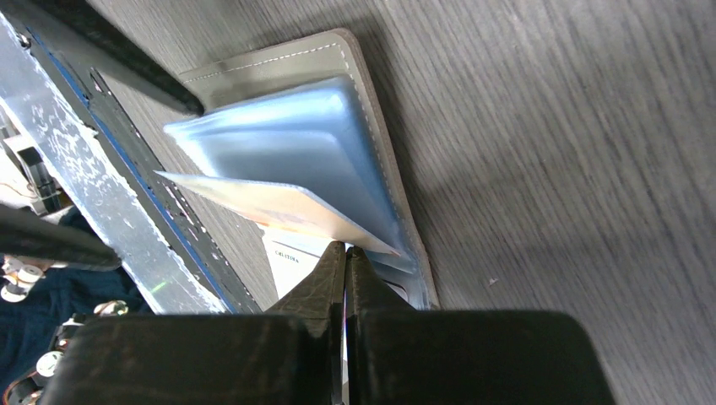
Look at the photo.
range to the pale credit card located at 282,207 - 12.8 centimetres
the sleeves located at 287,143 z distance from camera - 12.2 centimetres
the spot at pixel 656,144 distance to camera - 7.0 centimetres
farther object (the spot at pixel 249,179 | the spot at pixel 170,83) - the spot at pixel 249,179
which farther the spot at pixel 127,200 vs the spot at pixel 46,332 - the spot at pixel 46,332
